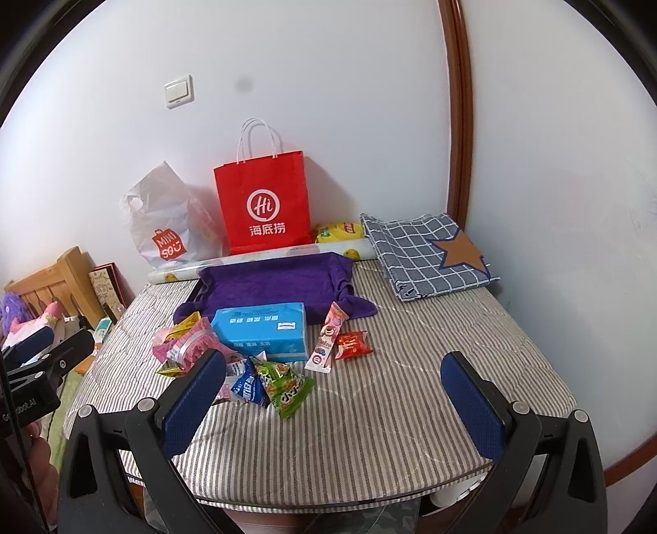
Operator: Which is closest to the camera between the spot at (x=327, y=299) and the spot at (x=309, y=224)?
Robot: It's the spot at (x=327, y=299).
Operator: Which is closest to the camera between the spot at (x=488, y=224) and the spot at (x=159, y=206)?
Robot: It's the spot at (x=159, y=206).
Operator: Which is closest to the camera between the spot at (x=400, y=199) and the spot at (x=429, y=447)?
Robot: It's the spot at (x=429, y=447).
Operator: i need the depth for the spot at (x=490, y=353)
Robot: About 344 millimeters from the camera.
